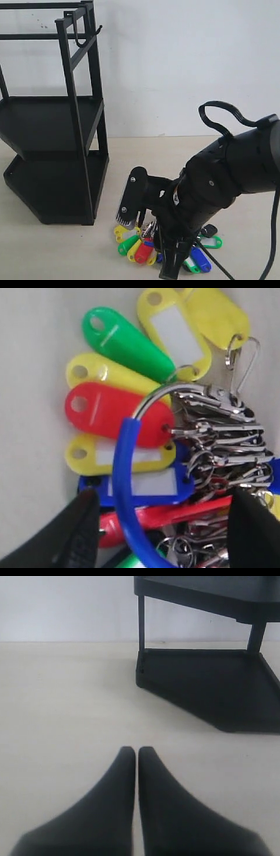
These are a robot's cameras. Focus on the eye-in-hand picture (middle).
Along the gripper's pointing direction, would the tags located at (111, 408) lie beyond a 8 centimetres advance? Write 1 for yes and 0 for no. 0
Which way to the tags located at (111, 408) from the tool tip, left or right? left
